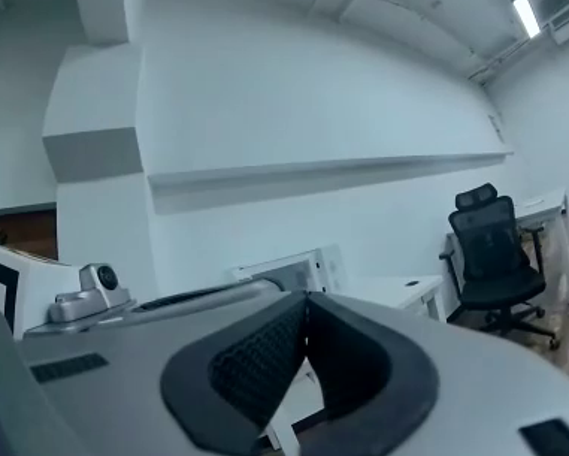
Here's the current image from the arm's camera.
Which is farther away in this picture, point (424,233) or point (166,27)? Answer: Point (424,233)
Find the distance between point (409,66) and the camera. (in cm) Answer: 194 centimetres
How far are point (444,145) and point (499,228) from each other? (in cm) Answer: 102 centimetres
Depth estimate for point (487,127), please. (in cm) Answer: 249 centimetres
